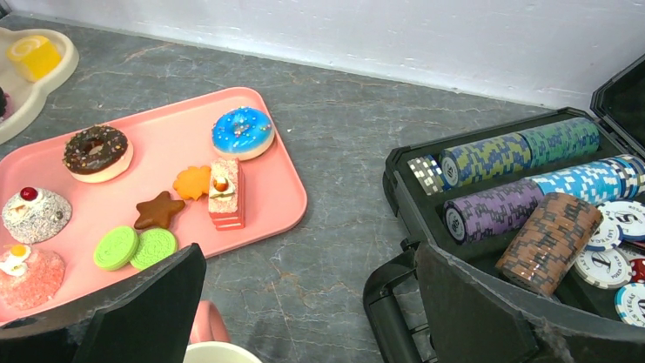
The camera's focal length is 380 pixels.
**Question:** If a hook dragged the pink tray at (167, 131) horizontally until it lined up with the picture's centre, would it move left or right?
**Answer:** Right.

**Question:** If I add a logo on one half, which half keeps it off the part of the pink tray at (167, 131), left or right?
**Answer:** Right.

